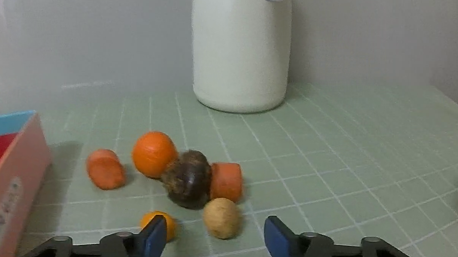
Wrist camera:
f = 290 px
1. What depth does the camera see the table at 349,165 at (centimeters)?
~25.6 cm.
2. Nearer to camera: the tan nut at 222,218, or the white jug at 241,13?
The tan nut.
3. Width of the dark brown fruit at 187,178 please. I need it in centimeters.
~3.4 cm.
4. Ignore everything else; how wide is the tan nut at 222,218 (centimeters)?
~2.7 cm.
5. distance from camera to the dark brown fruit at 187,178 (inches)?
~7.7 in.
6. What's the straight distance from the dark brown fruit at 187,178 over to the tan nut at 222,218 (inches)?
~1.5 in.
